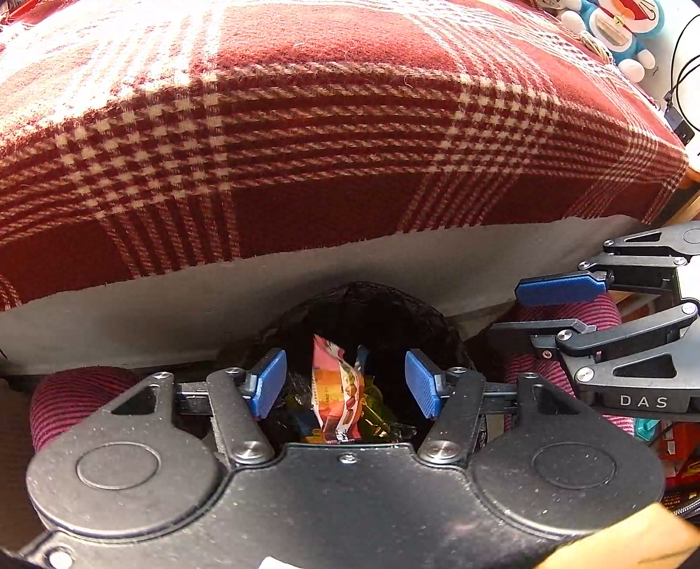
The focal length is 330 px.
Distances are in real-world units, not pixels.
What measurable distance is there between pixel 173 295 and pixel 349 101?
0.324m

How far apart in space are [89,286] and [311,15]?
24.0 cm

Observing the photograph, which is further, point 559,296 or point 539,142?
point 539,142

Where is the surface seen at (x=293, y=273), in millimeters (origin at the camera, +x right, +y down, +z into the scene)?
(-63, -3, 372)

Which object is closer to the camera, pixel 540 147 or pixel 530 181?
pixel 540 147

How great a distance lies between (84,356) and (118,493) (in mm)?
631

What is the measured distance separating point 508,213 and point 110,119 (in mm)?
303

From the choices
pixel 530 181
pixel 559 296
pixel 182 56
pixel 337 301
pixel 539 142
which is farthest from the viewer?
pixel 337 301

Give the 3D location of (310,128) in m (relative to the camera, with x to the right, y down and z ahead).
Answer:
(-0.018, -0.072, 0.147)

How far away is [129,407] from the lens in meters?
0.070

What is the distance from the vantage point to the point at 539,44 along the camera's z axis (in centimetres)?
21.8

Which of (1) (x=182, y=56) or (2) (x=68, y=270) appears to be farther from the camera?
(2) (x=68, y=270)

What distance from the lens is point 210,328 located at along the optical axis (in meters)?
0.469

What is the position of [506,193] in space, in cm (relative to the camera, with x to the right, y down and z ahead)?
(13.0, -6.8, 24.0)

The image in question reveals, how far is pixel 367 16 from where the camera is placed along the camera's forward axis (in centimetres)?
15.7

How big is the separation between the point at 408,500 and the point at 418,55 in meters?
0.180

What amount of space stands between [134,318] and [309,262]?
0.271 m

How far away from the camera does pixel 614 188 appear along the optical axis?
0.255 metres

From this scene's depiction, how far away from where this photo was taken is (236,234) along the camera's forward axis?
0.669ft

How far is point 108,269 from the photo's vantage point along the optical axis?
0.185m

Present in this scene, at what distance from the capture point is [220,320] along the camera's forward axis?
17.65 inches

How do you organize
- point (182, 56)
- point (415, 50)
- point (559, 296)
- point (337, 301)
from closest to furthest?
1. point (182, 56)
2. point (415, 50)
3. point (559, 296)
4. point (337, 301)

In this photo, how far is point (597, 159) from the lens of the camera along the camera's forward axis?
21.1cm
